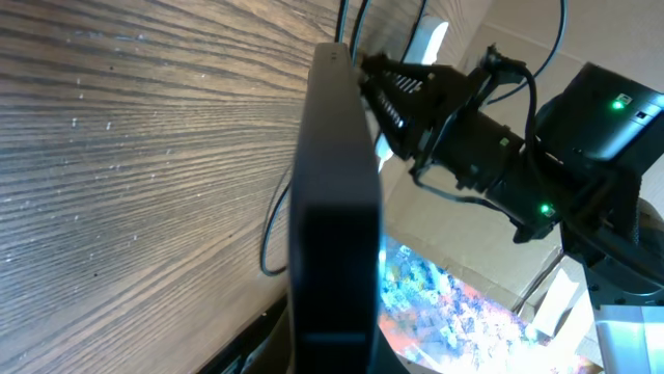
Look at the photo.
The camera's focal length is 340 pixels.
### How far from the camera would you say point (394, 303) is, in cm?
Approx. 103.7 centimeters.

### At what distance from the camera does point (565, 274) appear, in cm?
Approx. 81.7 centimeters.

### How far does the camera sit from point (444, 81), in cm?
Approx. 27.7 centimeters.

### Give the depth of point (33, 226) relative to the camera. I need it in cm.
Approx. 12.8 centimeters.

